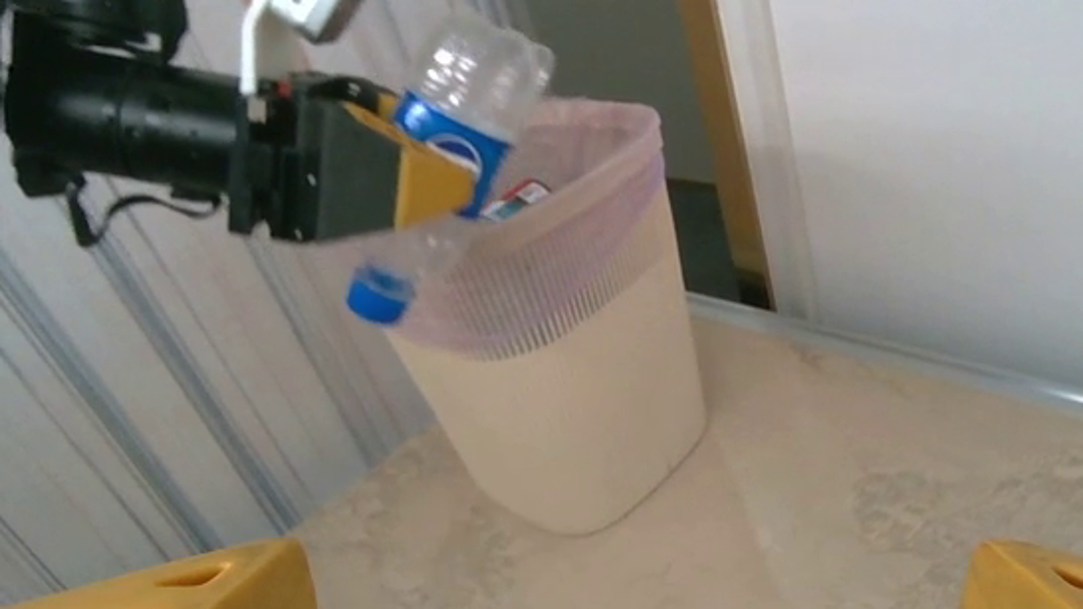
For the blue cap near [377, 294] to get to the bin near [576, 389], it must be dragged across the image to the right.
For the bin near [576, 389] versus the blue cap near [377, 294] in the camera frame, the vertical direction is down.
